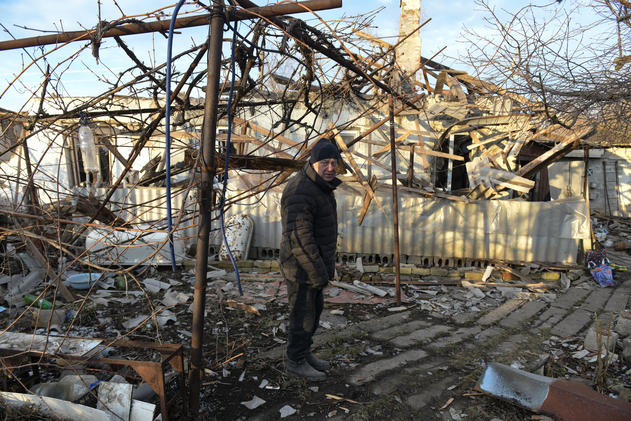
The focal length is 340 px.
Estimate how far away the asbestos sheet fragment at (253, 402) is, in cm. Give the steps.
Opposite edges: (240, 403), (265, 402)
Actual span ≈ 21.6 cm
Span in pixels = √((265 − 240)² + (403 − 402)²) = 25 px
Distance = focal length × actual span ÷ span in pixels = 340 × 21.6 ÷ 25 = 293.8 cm
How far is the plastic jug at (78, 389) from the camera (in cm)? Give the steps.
Opposite edges: (59, 381), (97, 381)
Actual span ≈ 29.3 cm
Span in pixels = 97 − 59 = 38 px
Distance = focal length × actual span ÷ span in pixels = 340 × 29.3 ÷ 38 = 262.2 cm
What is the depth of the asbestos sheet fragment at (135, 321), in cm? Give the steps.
Opposite edges: (123, 327), (149, 316)
Actual span ≈ 37.1 cm
Span in pixels = √((149 − 123)² + (327 − 316)²) = 28 px
Distance = focal length × actual span ÷ span in pixels = 340 × 37.1 ÷ 28 = 450.5 cm
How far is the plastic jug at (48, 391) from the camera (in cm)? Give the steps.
Opposite edges: (29, 388), (67, 395)
Actual span ≈ 28.9 cm
Span in pixels = √((67 − 29)² + (395 − 388)²) = 39 px
Distance = focal length × actual span ÷ span in pixels = 340 × 28.9 ÷ 39 = 251.9 cm
